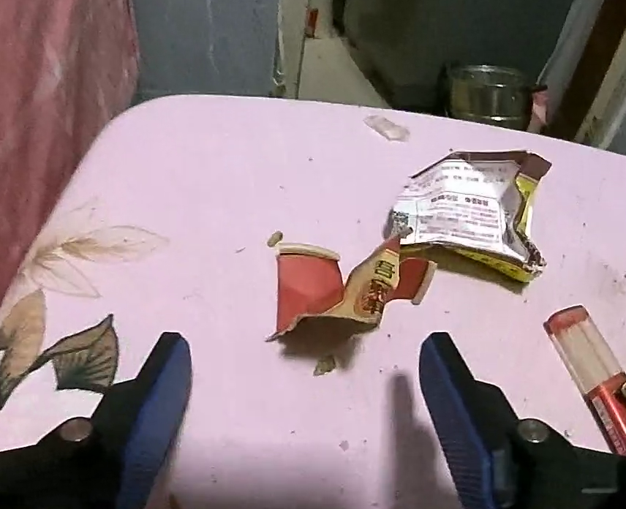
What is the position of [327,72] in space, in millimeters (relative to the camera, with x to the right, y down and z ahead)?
(46, -550, 1284)

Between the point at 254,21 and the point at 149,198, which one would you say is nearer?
the point at 149,198

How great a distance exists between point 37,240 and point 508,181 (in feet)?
0.64

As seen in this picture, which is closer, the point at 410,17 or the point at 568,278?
the point at 568,278

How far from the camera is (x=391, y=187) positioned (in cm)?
20.5

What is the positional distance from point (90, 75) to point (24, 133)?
0.456 feet

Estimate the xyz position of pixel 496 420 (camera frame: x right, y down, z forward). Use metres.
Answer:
(0.037, 0.034, 0.082)

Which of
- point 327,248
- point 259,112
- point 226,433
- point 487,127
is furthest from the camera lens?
point 487,127

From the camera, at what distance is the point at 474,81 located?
36.63 inches

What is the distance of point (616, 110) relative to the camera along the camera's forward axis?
2.582ft

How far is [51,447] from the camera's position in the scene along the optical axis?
0.221 ft

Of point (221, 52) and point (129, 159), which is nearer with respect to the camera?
point (129, 159)

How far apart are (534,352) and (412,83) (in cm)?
108.4

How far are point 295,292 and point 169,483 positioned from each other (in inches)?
3.08

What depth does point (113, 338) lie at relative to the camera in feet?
0.43

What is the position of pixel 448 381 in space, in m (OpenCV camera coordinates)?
(0.031, 0.030, 0.098)

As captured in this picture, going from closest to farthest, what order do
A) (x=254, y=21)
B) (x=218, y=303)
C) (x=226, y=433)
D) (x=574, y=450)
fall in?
(x=574, y=450), (x=226, y=433), (x=218, y=303), (x=254, y=21)

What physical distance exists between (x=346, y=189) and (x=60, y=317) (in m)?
0.13

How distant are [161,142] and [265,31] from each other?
0.47 m

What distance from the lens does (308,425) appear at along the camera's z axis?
0.12 metres

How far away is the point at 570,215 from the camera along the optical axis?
21.6 cm

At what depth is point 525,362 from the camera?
15.1cm

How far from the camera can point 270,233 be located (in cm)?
17.4
